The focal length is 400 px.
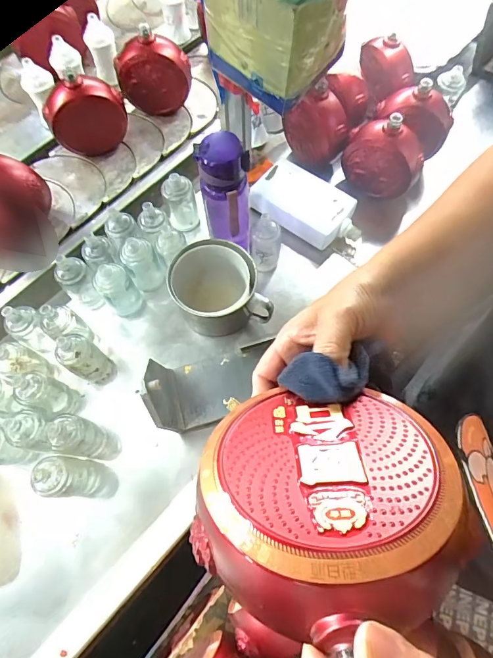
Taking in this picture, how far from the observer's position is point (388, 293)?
0.28m

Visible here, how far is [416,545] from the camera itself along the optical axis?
167 millimetres

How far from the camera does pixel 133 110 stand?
83.1 centimetres

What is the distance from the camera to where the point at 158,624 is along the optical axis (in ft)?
3.82

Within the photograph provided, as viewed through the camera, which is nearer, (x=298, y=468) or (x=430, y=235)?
(x=298, y=468)

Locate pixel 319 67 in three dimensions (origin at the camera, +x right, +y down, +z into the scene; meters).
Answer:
(0.090, -0.322, 0.496)

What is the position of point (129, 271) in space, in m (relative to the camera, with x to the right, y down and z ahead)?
(-0.195, -0.096, 0.673)

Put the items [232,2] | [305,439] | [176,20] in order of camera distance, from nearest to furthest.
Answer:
1. [305,439]
2. [232,2]
3. [176,20]

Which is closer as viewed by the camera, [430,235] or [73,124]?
[430,235]

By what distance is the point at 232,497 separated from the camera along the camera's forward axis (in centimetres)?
19.3

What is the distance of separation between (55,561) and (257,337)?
44.2 centimetres

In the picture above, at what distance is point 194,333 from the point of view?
0.68 m

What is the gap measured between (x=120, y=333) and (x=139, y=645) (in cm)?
96.7

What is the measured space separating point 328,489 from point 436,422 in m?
0.22

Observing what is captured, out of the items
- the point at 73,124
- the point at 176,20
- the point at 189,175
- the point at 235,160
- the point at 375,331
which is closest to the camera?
the point at 375,331

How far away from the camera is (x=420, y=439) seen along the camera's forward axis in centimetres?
21.2

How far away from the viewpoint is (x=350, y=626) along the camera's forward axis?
0.16 metres

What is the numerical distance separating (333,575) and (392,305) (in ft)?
0.59

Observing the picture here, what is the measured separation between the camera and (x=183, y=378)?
64.1 centimetres

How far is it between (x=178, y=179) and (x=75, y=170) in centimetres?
24.3

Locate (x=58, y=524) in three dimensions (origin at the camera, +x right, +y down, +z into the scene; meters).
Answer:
(-0.284, 0.294, 0.606)

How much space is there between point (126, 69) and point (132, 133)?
0.11 metres

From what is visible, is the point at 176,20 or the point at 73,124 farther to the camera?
the point at 176,20
